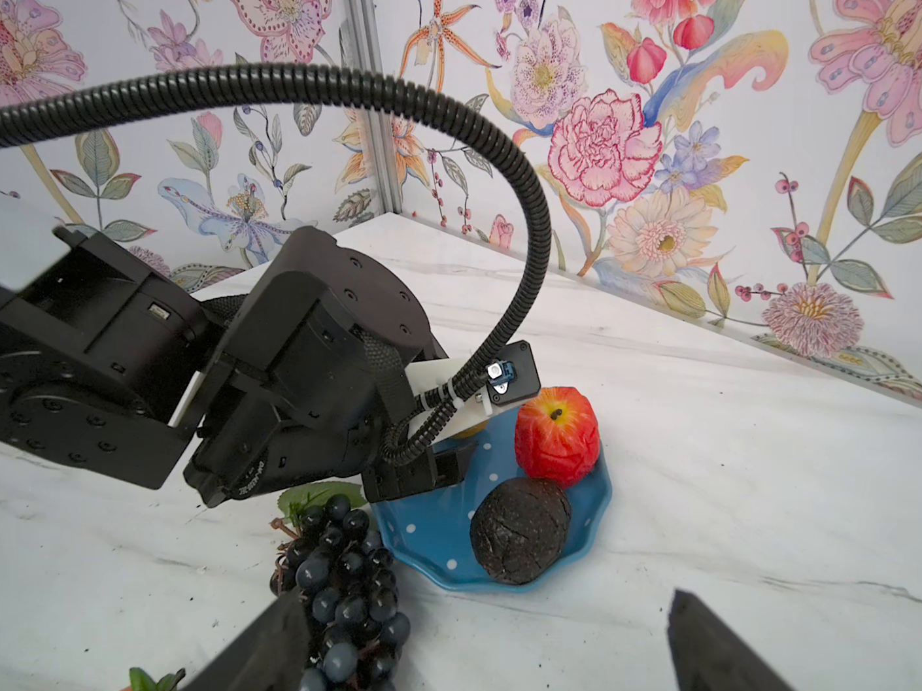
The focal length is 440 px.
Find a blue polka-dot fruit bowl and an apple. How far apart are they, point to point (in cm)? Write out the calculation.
Blue polka-dot fruit bowl: at (423, 524), depth: about 34.3 cm
Apple: at (558, 431), depth: about 32.2 cm
Difference in the image plane: about 12.4 cm
Depth difference = 34.3 - 32.2 = 2.1 cm
Total distance = sqrt(difference in the image plane^2 + depth difference^2) = sqrt(12.4^2 + 2.1^2) = 12.6 cm
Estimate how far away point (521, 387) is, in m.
0.25
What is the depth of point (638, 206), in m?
0.56
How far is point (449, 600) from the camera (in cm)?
30.9
